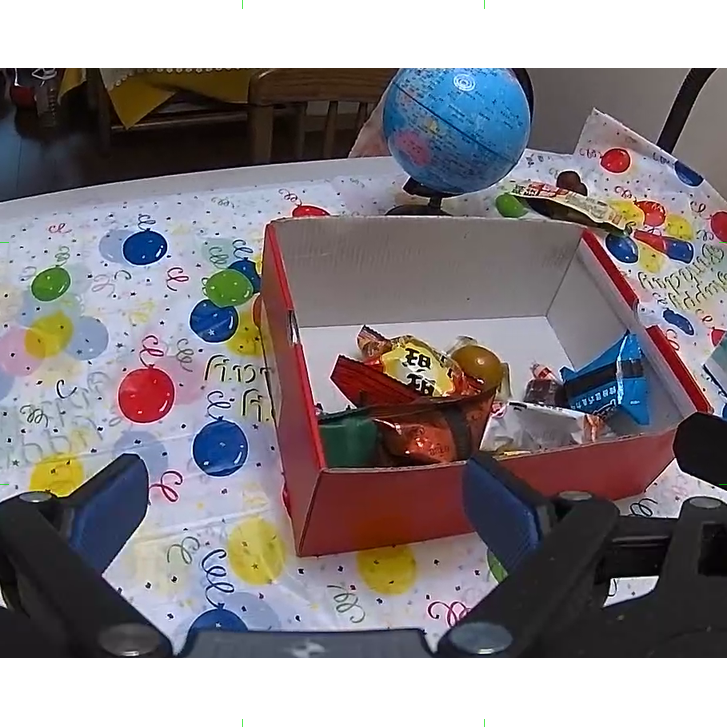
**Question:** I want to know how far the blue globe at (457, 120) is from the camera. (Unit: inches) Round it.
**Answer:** 18

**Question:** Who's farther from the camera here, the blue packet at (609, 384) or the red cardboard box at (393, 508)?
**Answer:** blue packet

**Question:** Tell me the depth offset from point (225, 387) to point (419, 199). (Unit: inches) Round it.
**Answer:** 9

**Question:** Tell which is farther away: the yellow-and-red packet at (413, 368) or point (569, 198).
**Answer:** point (569, 198)

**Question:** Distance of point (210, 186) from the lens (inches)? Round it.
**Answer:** 24

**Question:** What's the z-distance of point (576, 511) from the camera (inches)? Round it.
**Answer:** 4

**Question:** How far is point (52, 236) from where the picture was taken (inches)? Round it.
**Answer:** 20

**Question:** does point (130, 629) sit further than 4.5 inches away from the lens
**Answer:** No

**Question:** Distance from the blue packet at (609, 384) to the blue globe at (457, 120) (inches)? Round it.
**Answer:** 9

